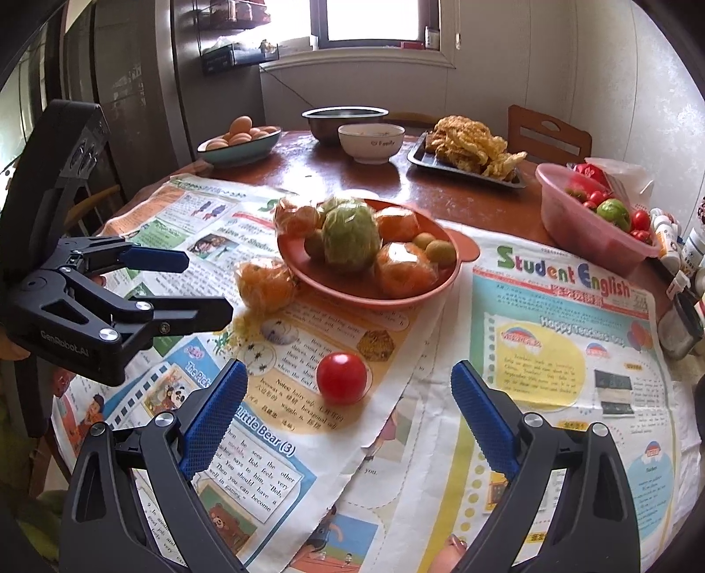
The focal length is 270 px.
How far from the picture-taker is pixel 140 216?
0.347 meters

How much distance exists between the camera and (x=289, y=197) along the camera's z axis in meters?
0.209

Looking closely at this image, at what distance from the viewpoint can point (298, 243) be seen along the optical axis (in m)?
0.240

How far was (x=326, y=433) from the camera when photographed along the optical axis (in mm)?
134

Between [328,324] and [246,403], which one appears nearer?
[246,403]

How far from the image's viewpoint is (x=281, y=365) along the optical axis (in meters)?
0.165

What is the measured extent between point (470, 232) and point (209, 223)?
0.998 feet

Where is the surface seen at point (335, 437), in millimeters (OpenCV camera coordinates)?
(-7, 80, 132)

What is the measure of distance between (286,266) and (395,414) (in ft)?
0.400

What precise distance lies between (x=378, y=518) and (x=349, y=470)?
0.102 ft

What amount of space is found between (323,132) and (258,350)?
48.2 cm

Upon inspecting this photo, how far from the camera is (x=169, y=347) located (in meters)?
0.172

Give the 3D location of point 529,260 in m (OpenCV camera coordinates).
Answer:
(0.181, -0.030, 0.227)

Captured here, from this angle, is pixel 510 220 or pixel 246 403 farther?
pixel 510 220

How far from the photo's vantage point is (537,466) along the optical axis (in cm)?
4.7

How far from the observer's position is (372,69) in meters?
0.908

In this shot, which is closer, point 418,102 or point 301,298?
point 301,298

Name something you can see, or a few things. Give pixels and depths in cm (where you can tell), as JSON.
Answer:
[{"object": "orange plate", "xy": [397, 300]}, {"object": "red tomato", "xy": [342, 378], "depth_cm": 13.6}]
